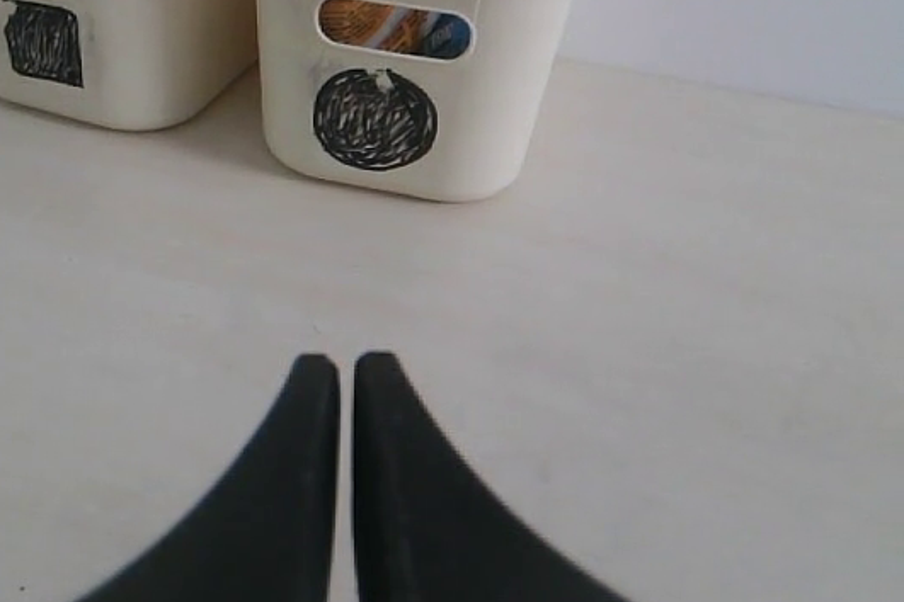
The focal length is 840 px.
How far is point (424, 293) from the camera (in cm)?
41.4
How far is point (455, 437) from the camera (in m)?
0.342
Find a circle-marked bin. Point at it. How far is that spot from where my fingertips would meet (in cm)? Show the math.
Where the fingertips would meet: pixel (351, 409), depth ≈ 12.0 cm
Circle-marked bin: pixel (390, 121), depth ≈ 45.0 cm
Ahead = object depth − fingertip depth = 45.0 − 12.0 = 33.0 cm
Right of the fingertips ≈ 1.9 cm
Down from the fingertips ≈ -6.7 cm
Distance = √(ahead² + right² + down²) = √(33.0² + 1.9² + (-6.7)²) = 33.7 cm
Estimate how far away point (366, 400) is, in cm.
10.2
